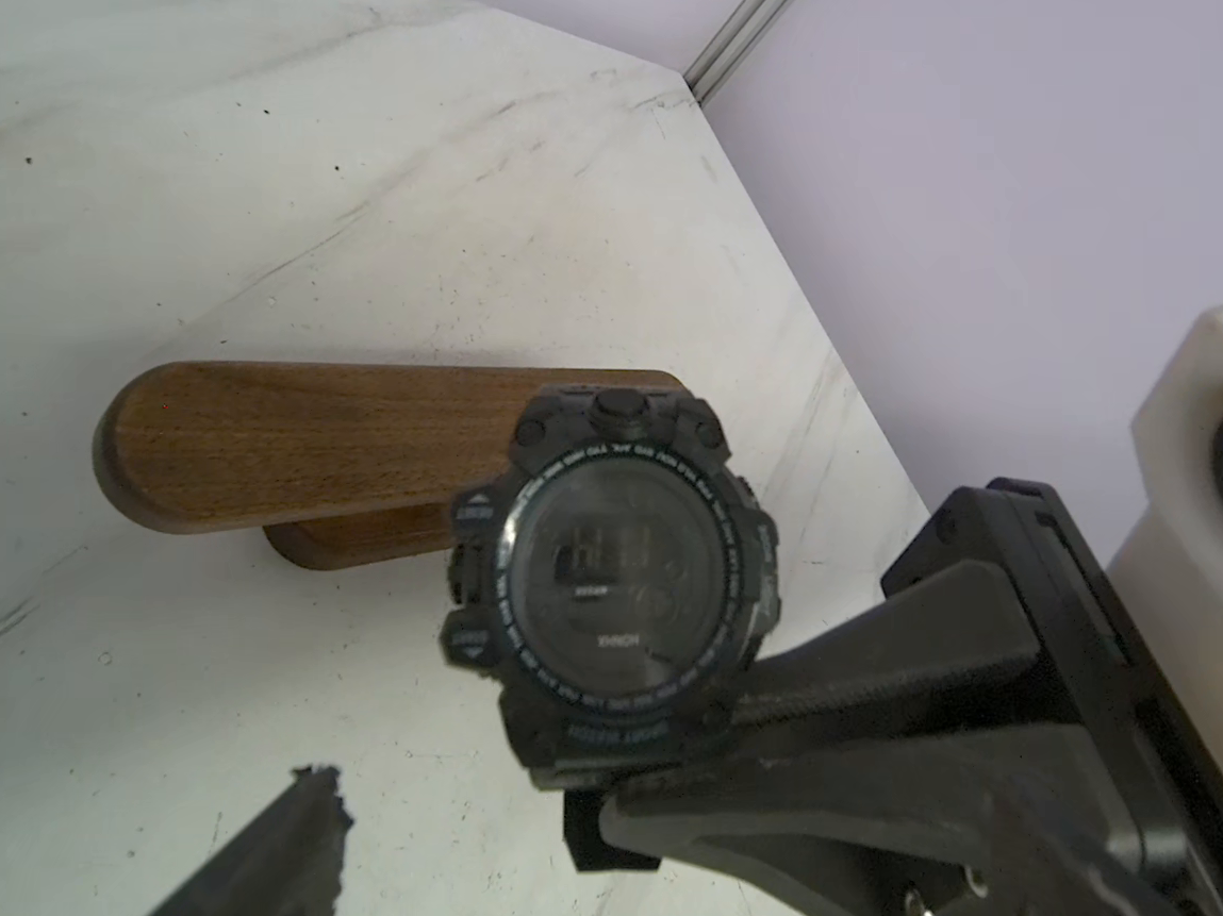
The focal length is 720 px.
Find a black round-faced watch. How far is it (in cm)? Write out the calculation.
Position in the image: (613, 573)
Opposite edges: (449, 582), (777, 596)
Span in the image = √((777 - 449)² + (596 - 582)²) = 328 px
True span ≈ 5.2 cm
Distance from the camera = focal length · true span / span in the image = 720 · 5.2 / 328 = 11.4 cm
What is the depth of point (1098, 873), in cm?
7.4
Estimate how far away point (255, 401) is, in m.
0.233
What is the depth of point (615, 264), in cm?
55.6
